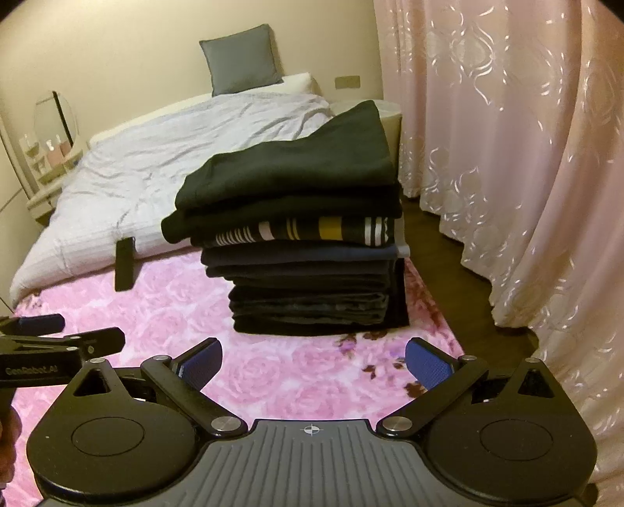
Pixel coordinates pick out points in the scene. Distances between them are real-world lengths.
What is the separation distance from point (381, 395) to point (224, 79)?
1.716 m

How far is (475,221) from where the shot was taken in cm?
108.9

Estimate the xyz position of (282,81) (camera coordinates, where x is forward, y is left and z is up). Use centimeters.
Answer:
(145.9, 15.1, 111.7)

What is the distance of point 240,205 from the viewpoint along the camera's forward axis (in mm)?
411

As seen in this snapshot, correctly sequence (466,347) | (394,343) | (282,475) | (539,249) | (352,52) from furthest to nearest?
(352,52), (466,347), (539,249), (394,343), (282,475)

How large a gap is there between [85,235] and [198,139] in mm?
657

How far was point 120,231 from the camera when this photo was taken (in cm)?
78.3

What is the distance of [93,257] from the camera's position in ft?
2.561

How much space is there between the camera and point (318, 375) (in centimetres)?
50.7

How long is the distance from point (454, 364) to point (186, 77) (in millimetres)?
1963

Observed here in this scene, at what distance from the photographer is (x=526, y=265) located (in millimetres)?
768

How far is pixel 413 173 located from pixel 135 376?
1751mm

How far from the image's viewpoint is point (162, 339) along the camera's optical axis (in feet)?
2.020

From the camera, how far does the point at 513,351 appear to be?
3.019 feet

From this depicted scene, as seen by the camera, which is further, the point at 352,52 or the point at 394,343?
the point at 352,52

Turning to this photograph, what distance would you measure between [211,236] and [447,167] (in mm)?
1261

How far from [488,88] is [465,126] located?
0.235 metres

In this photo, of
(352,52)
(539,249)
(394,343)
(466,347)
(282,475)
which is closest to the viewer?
(282,475)

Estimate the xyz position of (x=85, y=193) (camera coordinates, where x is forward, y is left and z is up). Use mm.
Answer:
(1041, 1036, 366)

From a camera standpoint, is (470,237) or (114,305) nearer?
(114,305)

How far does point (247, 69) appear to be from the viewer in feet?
4.484

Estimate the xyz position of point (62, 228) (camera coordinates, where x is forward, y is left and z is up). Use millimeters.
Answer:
(847, 970, 174)

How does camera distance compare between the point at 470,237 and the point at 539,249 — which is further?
the point at 470,237
